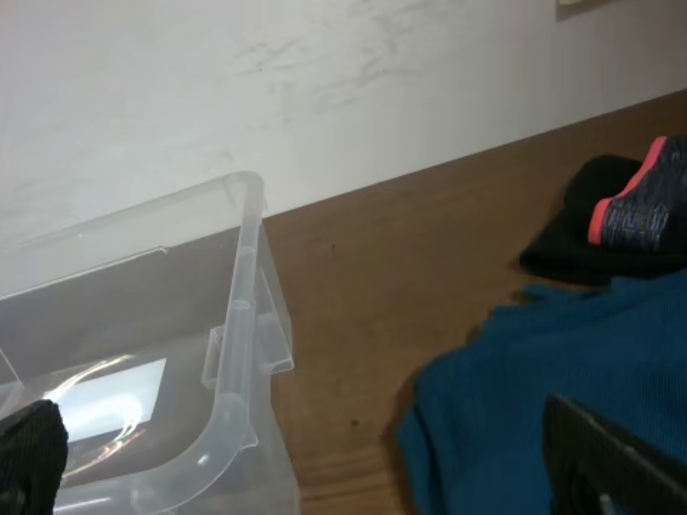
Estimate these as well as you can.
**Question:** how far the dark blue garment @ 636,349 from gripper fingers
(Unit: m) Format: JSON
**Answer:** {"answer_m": 0.219}

